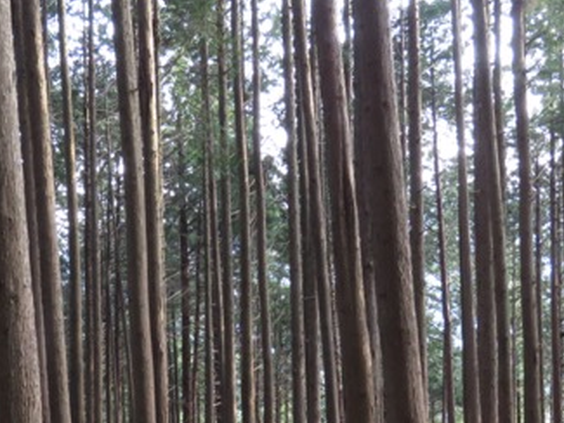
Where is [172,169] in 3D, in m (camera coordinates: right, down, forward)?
(-2.99, -1.12, 20.99)

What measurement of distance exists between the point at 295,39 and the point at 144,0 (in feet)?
8.86

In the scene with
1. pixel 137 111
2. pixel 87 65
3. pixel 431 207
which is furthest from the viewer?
pixel 431 207

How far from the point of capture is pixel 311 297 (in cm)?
1553

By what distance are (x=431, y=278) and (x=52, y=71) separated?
546 inches

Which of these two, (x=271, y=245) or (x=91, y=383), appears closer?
(x=91, y=383)

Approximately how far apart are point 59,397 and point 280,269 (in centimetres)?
1656

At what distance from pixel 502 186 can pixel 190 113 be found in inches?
303

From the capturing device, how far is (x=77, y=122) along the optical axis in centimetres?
1817

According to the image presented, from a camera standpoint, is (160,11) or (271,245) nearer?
(160,11)

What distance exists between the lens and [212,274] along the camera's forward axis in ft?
56.7

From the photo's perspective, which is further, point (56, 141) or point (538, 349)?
point (56, 141)

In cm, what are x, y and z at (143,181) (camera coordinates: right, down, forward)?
(-163, -34, 898)

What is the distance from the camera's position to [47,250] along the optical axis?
8.85 m

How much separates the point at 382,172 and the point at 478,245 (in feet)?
21.6

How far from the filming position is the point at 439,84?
762 inches

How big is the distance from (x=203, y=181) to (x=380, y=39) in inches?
456

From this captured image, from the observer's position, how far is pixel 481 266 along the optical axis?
10.8 meters

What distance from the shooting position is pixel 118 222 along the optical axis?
2045 centimetres

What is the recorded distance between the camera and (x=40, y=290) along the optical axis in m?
8.71

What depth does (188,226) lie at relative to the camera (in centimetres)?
2198

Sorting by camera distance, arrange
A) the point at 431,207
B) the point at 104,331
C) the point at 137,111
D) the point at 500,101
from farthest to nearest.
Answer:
the point at 431,207
the point at 104,331
the point at 500,101
the point at 137,111

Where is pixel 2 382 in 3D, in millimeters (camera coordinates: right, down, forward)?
(-1439, 882, 3842)
